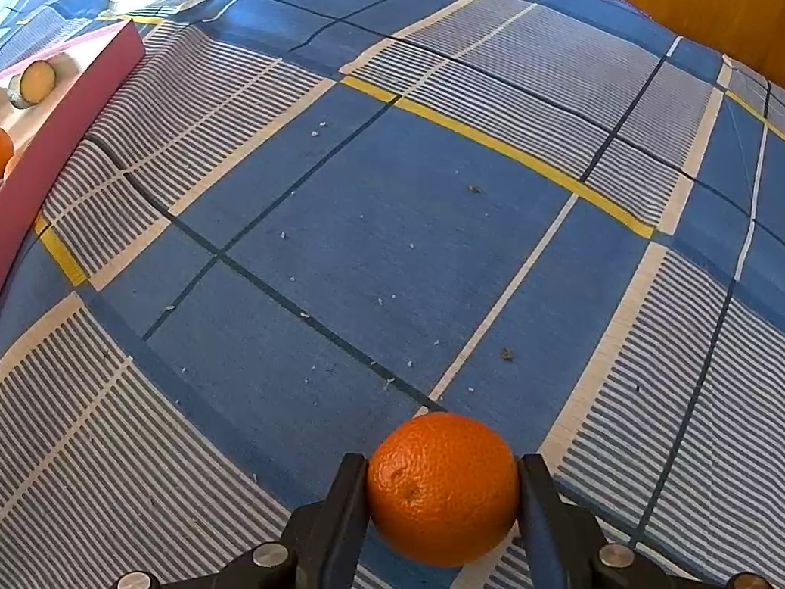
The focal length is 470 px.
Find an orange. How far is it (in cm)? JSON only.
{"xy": [445, 475], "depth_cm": 10.0}
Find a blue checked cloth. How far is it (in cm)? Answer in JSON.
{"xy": [377, 181], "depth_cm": 17.6}
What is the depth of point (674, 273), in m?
0.165
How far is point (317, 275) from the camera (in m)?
0.157
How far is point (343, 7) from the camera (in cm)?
23.3
